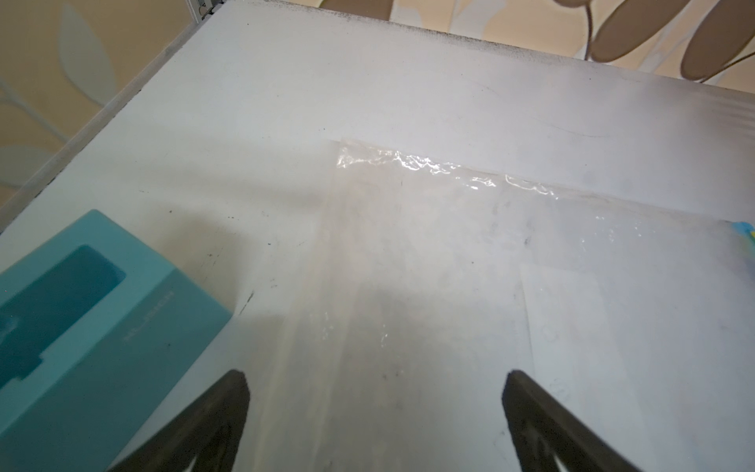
left or right for the teal box at 102,347 left
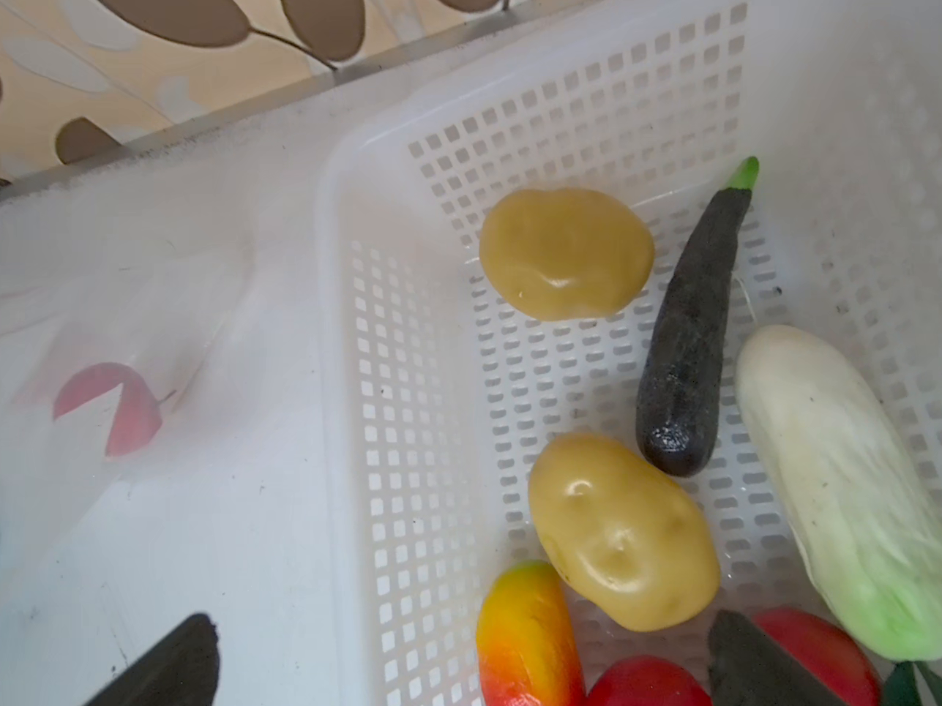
left or right for the white perforated plastic basket at 352,361 left
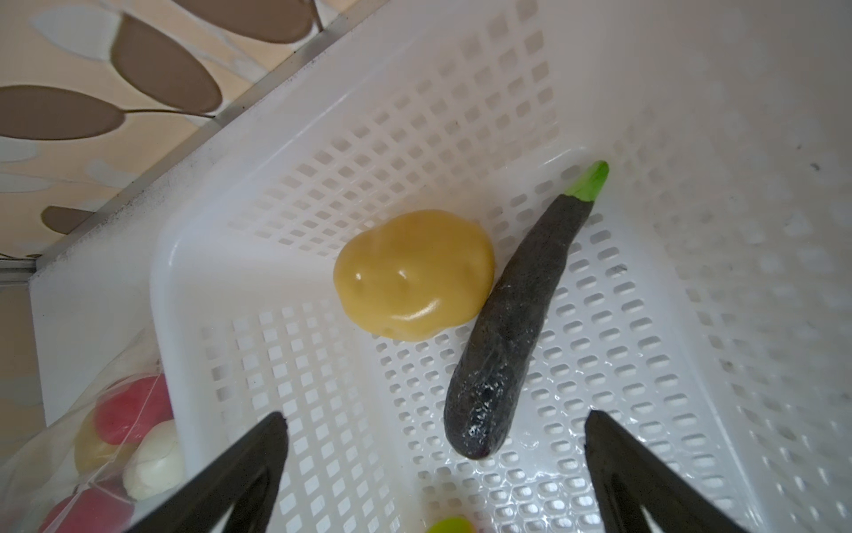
left or right for the dark eggplant right
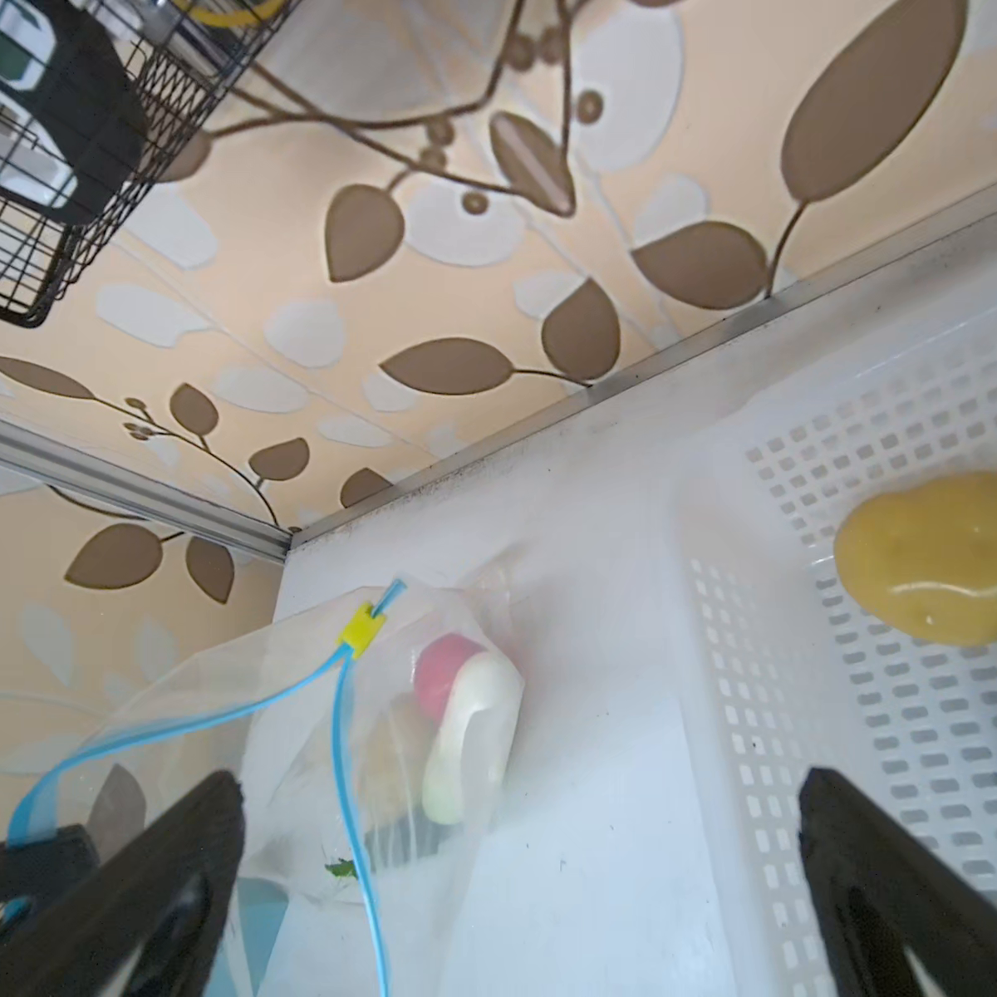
left or right for the potato right
